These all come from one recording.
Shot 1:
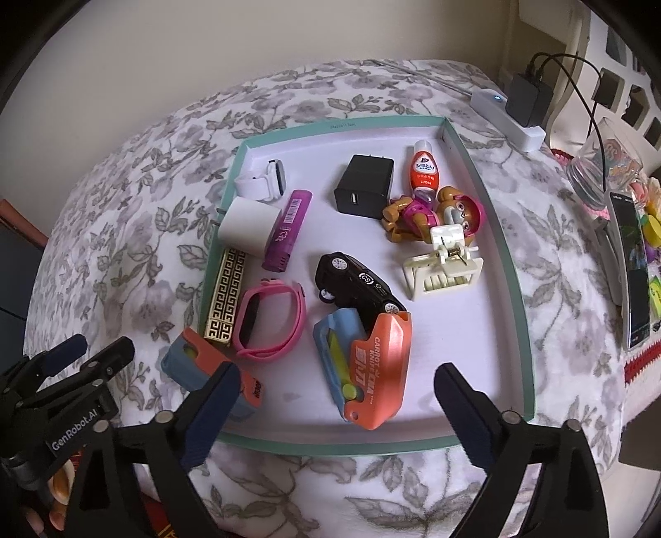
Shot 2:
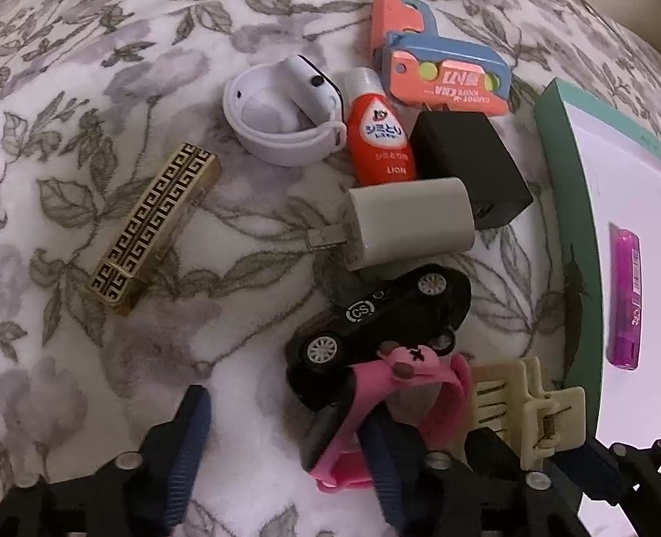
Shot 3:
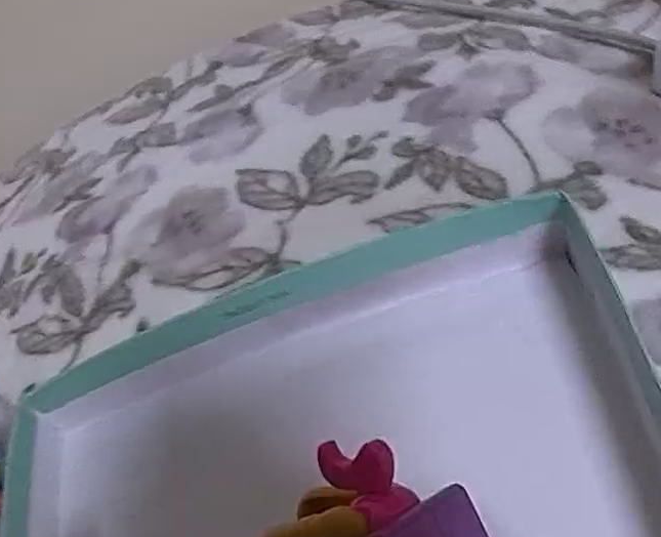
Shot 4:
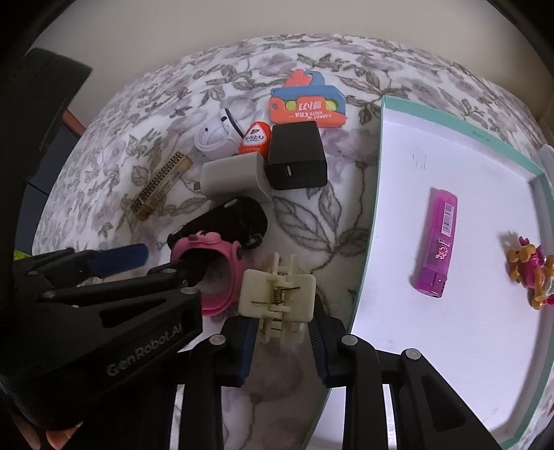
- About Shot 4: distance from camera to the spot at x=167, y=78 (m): 0.332
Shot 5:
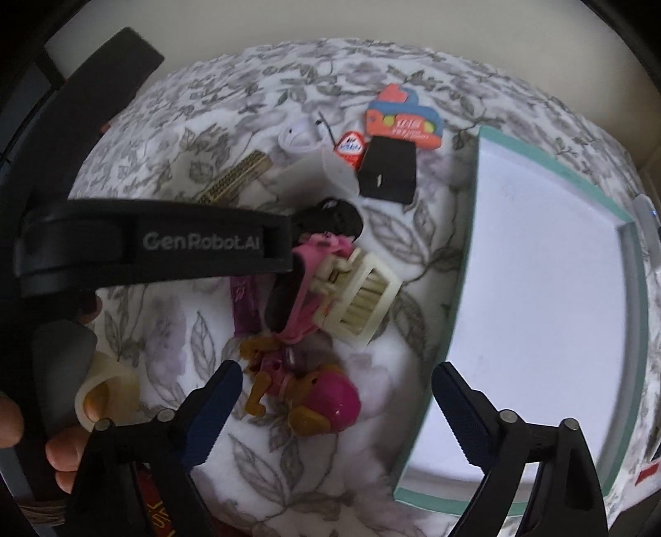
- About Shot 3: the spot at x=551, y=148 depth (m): 0.268
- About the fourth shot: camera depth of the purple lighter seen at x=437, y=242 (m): 0.115
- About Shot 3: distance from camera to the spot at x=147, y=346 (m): 0.240
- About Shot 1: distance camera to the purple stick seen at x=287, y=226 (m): 0.207
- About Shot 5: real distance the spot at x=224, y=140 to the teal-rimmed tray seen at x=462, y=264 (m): 0.280
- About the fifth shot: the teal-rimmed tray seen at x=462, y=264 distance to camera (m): 0.145
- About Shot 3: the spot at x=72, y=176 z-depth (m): 0.421
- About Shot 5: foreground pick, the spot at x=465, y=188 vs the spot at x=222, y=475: spot at x=222, y=475
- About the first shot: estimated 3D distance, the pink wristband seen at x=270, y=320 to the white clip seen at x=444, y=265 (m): 0.131
